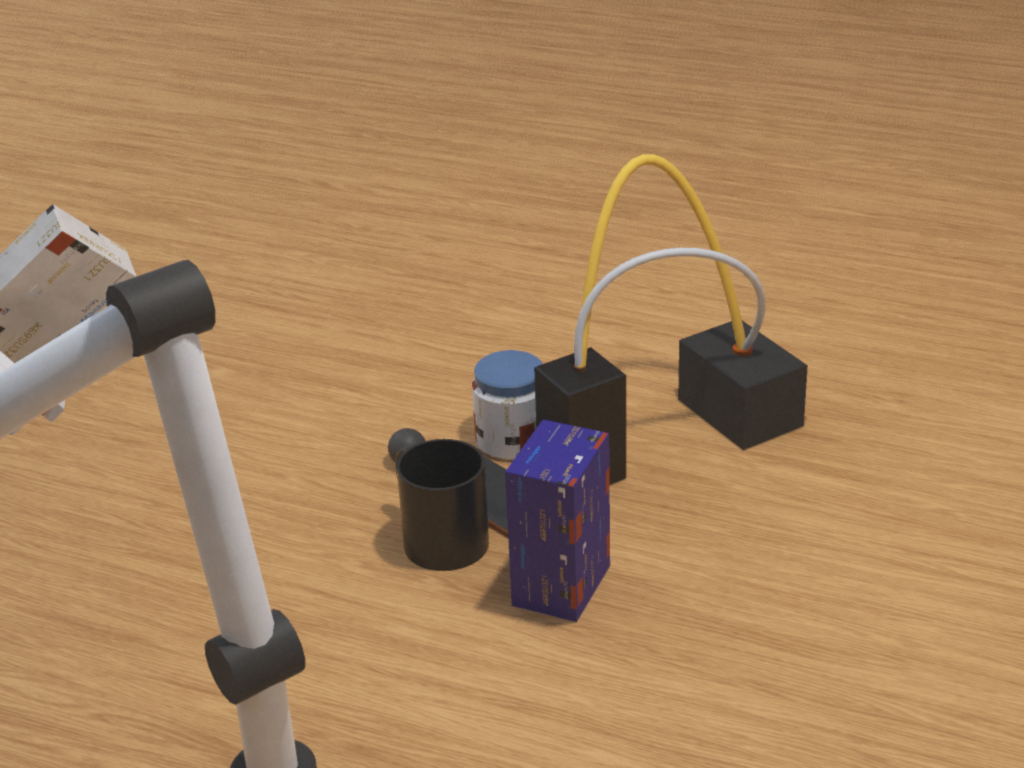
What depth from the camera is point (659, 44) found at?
2.876m

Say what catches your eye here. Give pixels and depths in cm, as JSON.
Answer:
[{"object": "jar", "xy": [504, 402], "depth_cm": 182.6}, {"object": "mug", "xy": [443, 513], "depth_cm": 167.6}]

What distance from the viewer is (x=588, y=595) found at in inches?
65.34

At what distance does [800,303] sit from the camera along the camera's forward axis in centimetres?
213.4

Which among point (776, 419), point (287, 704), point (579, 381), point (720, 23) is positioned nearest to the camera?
point (287, 704)

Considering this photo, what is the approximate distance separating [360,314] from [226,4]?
3.897 feet

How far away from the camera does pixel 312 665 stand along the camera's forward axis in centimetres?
160.4

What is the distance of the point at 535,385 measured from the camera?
1791 millimetres

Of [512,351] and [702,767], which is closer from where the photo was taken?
[702,767]

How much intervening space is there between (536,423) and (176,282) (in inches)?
25.10

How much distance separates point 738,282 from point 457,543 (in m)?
0.662

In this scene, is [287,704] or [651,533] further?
[651,533]

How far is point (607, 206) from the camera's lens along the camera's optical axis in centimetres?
174.2

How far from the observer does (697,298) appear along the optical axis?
2154 millimetres

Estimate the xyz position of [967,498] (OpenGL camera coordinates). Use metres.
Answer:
(0.476, -0.120, -1.783)

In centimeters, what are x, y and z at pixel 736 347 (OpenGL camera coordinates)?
(24.8, 4.0, -188.3)

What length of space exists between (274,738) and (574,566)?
1.129 ft

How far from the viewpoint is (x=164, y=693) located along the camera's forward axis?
157.9cm
